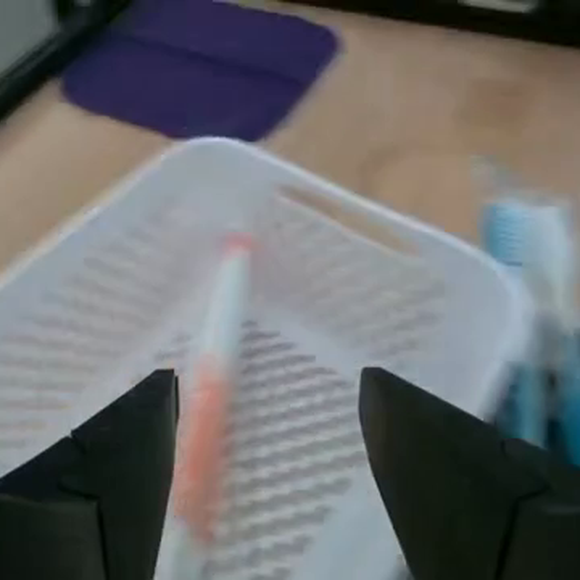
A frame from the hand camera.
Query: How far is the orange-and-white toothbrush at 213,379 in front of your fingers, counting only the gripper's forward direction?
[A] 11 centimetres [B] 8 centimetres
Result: A
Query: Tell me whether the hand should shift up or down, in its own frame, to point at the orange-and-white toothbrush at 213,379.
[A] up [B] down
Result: B
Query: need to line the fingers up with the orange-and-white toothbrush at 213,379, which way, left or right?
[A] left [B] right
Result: A
